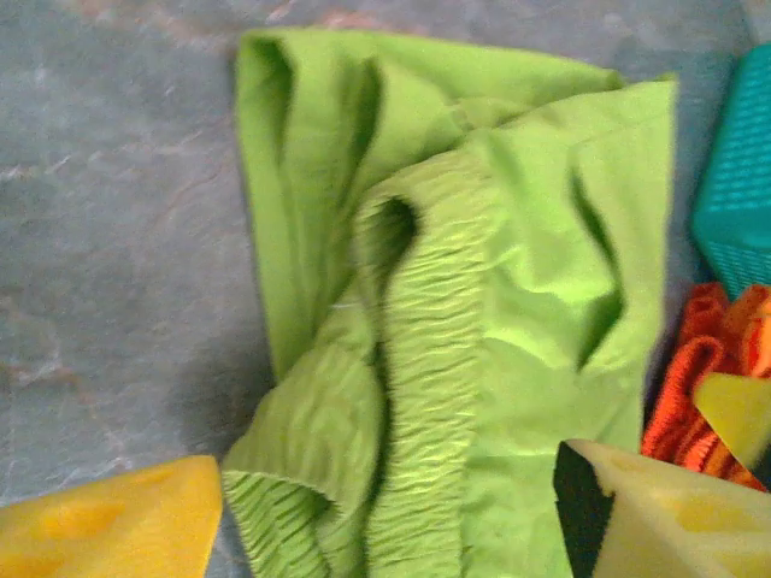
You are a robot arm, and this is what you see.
How far the fingers are from the green cloth at (459,201), in inches? Answer: Looks like 3.6 inches.
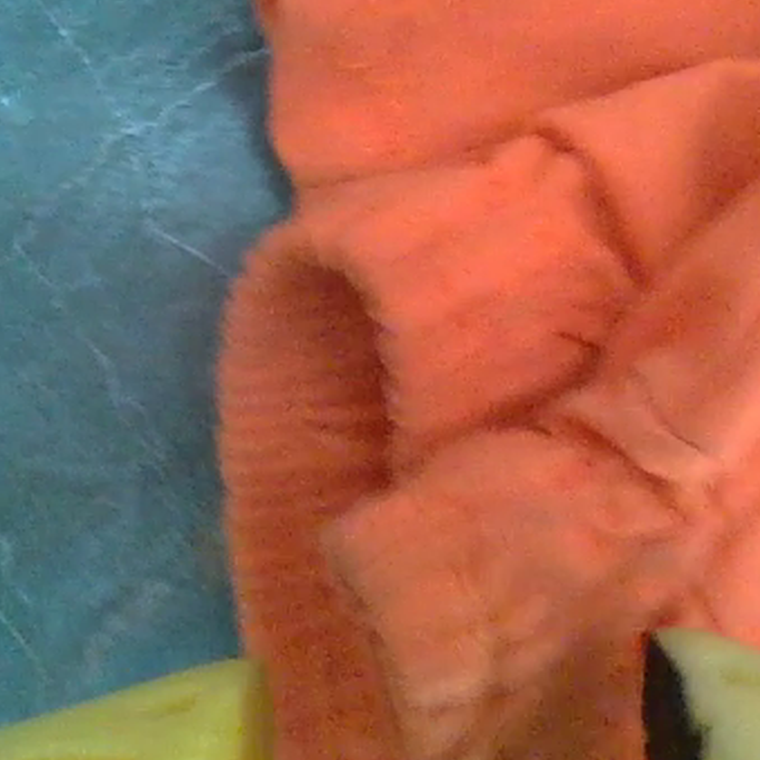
How far the fingers are from the orange cloth at (714,281), in inches? Answer: Looks like 2.2 inches.
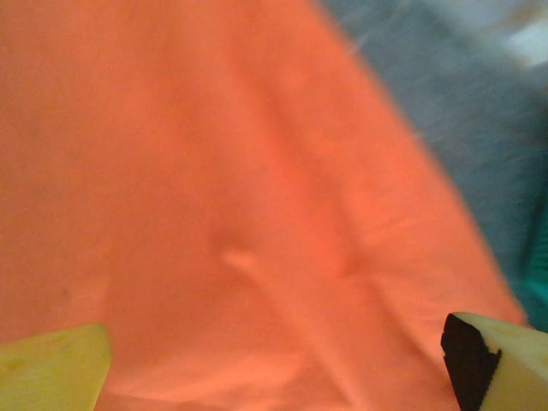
How far the fingers are from the orange cloth at (219,193), in inches? Answer: Looks like 5.1 inches.
